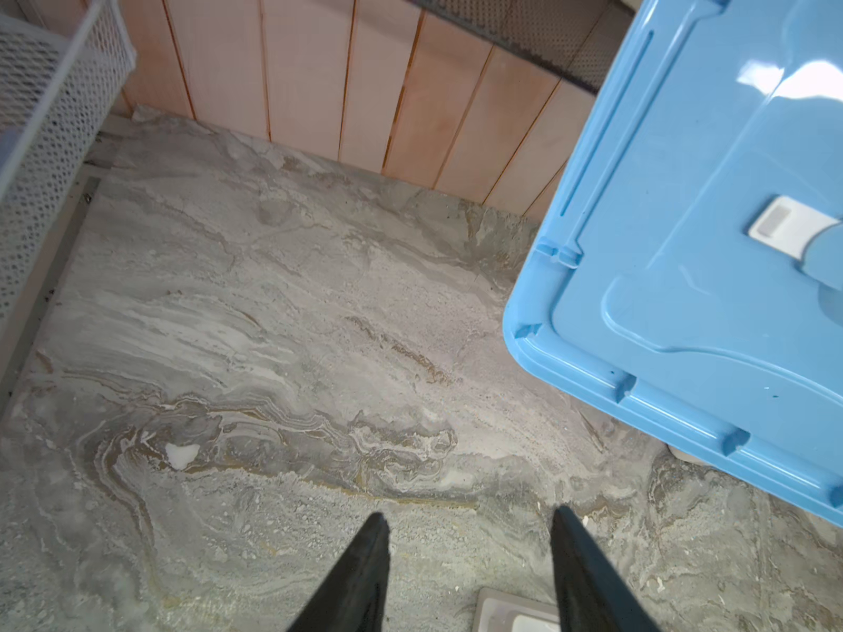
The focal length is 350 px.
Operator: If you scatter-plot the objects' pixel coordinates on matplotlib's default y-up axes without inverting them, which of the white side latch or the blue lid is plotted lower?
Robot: The white side latch
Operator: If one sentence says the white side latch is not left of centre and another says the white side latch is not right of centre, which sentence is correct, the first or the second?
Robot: The first
